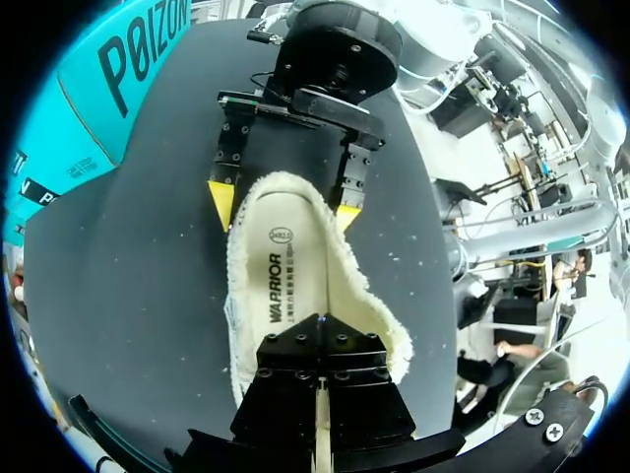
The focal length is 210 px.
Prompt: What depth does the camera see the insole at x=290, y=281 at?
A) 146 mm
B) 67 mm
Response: A) 146 mm

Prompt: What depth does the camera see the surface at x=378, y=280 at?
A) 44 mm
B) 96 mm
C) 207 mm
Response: C) 207 mm

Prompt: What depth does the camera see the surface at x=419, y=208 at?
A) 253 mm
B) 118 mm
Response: A) 253 mm

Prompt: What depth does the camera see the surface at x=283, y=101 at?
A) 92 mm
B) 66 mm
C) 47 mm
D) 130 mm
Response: D) 130 mm

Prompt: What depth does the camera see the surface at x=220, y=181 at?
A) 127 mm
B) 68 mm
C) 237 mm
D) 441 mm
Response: A) 127 mm

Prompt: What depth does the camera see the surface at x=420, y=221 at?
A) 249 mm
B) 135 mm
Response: A) 249 mm

